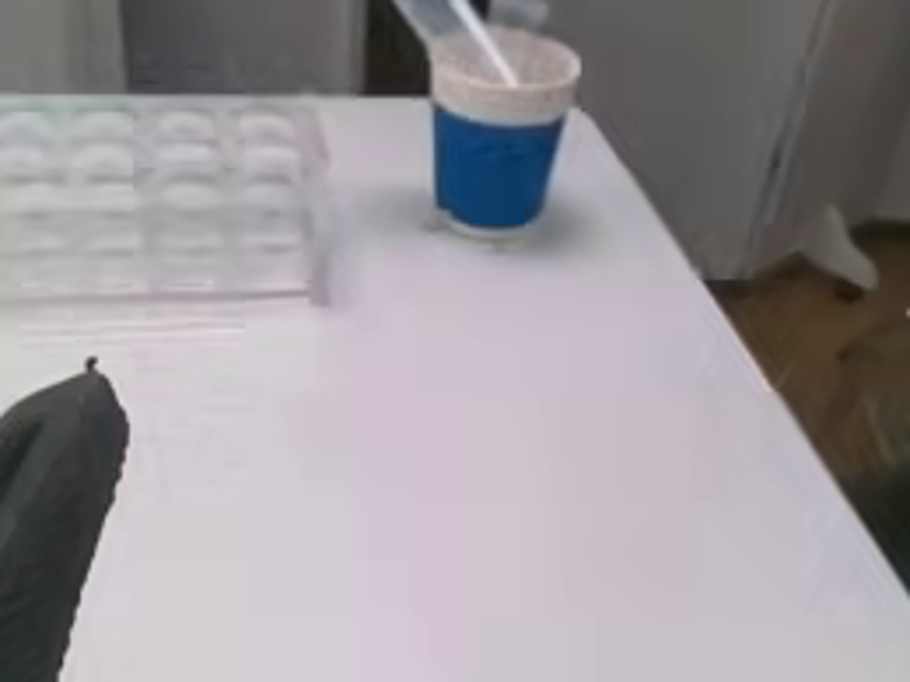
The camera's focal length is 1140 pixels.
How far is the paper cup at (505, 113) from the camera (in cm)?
57.8
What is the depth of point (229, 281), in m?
0.55
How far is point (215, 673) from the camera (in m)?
0.38
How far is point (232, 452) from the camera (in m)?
0.46
